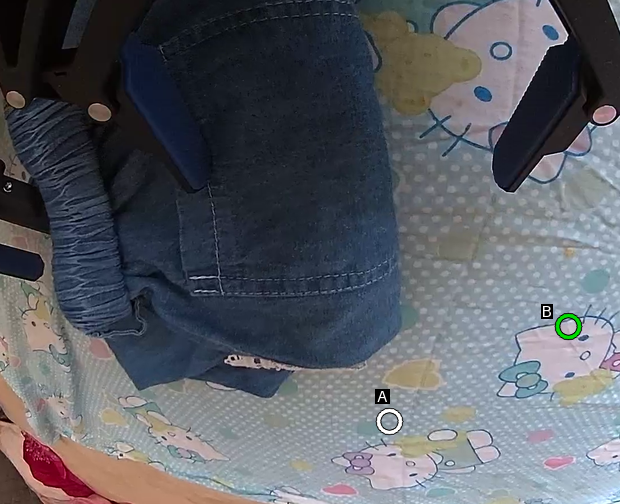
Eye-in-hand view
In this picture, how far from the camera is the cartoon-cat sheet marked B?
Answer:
15.3 cm from the camera.
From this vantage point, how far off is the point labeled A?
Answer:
Roughly 22.1 cm.
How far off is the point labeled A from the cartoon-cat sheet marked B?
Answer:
It's about 13.8 cm.
